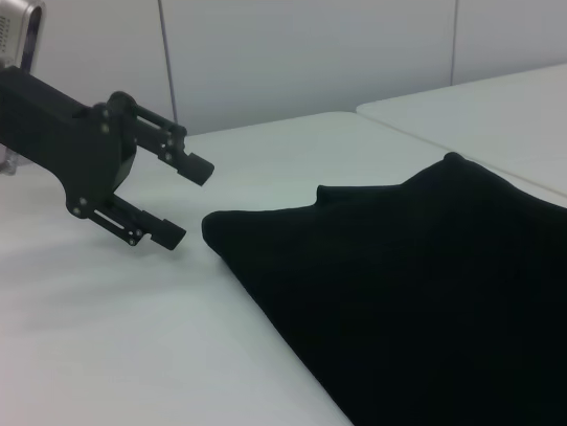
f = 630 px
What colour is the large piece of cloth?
Black
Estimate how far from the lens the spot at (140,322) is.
37.5 centimeters
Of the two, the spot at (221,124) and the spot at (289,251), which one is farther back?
the spot at (221,124)
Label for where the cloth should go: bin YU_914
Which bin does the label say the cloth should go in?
The label says the cloth should go in bin YU_914.
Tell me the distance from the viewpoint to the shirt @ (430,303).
37.2 centimeters
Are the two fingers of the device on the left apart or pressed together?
The two fingers are apart.
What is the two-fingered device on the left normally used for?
Gripping and picking things up
